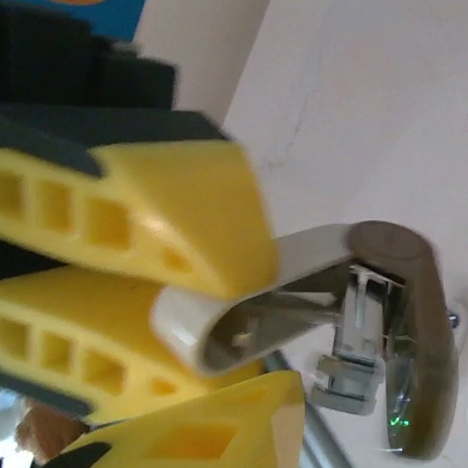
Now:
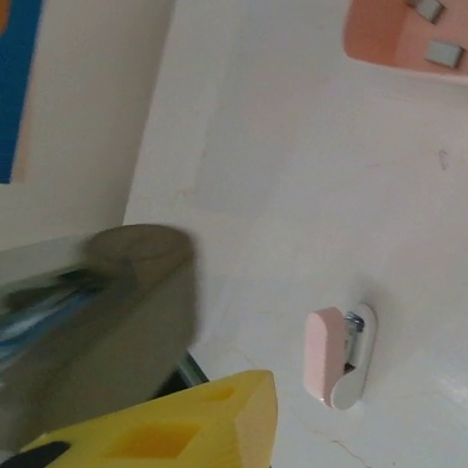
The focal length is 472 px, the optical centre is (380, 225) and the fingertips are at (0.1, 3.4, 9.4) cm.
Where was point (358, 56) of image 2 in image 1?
out of view
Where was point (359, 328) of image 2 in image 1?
[453, 324]
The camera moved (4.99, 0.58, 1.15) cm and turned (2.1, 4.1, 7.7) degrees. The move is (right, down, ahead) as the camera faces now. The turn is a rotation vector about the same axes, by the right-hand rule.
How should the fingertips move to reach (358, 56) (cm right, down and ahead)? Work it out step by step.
In image 1: out of view, so can't triangulate
Depth ≈ 29.1 cm
Right of the camera = (x − centre x) × depth / focal length = (358 − 380) × 29.1 / 472 = -1.4 cm
Down from the camera = (y − centre y) × depth / focal length = (56 − 225) × 29.1 / 472 = -10.4 cm
From the fingertips = (right, down, depth) − fingertips = (-1.4, -10.4, 29.1) − (0.1, 3.4, 9.4) = (-1.5, -13.8, 19.7) cm
Is that point where the fingertips would close? no
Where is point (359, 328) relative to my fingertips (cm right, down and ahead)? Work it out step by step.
In image 1: (453, 324)
Lens distortion: small
Without the rotation = (453, 324) rotated by (-2.1, -4.1, -7.7) degrees = (433, 333)
Shift in x = 433 − 359 = 74 px
Pixels from centre = 433 − 380 = 53 px
Depth = (focal length × move right − pixels from centre × move ahead) / shift = (472 × 4.99 − 53 × 1.15) / 74 = (2355.28 − 60.95) / 74 = 2294.33 / 74 = 31.0 cm
Right of the camera = (x − centre x) × depth / focal length = (359 − 380) × 31.0 / 472 = -1.4 cm
Down from the camera = (y − centre y) × depth / focal length = (328 − 225) × 31.0 / 472 = 6.8 cm
From the fingertips = (right, down, depth) − fingertips = (-1.4, 6.8, 31.0) − (0.1, 3.4, 9.4) = (-1.5, 3.4, 21.6) cm
Is that point where the fingertips would close? no
